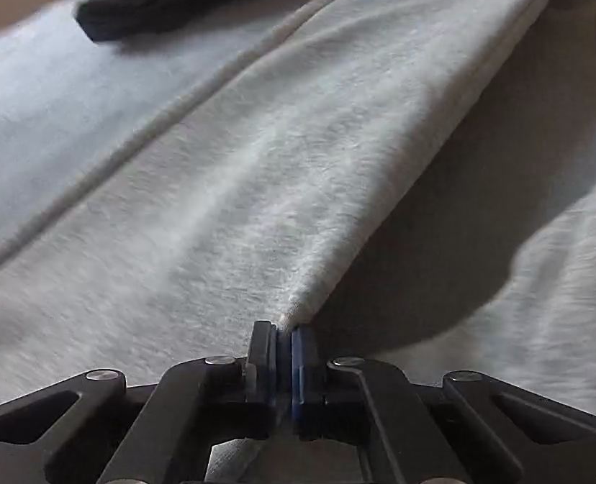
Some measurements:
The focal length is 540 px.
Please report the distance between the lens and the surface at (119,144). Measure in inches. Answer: Approx. 12.0 inches
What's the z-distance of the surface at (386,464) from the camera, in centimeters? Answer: Approx. 7.0 centimeters
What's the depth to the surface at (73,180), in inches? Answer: Approx. 11.4 inches
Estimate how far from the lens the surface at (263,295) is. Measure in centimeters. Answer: Approx. 19.8 centimeters
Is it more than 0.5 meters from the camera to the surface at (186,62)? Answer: No
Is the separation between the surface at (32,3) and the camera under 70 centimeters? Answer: No
